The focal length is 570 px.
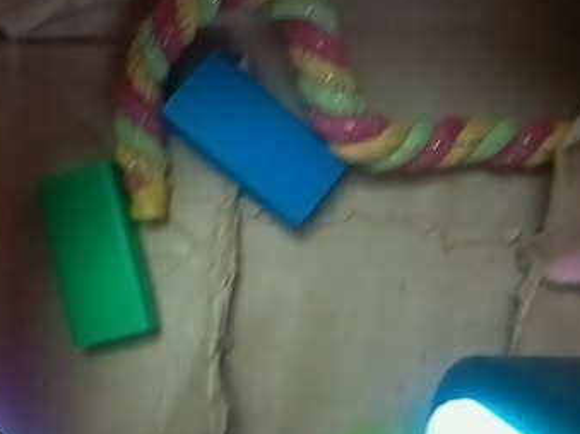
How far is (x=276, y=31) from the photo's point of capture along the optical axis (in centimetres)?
21.0

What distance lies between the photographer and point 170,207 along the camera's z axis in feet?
0.687

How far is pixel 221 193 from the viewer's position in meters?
0.210

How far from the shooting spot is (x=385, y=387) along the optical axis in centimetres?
21.0

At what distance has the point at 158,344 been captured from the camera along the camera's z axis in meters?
0.203

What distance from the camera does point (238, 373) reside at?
0.208 metres

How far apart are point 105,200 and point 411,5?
0.130 metres

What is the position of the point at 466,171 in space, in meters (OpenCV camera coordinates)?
(0.064, -0.016, 0.217)

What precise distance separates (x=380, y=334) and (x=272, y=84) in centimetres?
9.9

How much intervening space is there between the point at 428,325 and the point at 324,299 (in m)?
0.038

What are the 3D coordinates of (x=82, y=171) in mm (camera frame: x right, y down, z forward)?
(-74, -16, 196)

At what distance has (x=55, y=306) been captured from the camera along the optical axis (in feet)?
0.668

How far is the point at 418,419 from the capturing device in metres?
0.209

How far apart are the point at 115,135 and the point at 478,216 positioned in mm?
137

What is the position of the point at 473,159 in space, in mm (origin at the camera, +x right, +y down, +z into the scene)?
(63, -20, 206)

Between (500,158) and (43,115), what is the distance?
16.9 cm

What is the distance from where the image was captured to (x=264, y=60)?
0.209m

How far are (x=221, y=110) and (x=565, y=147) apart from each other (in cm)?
11.1
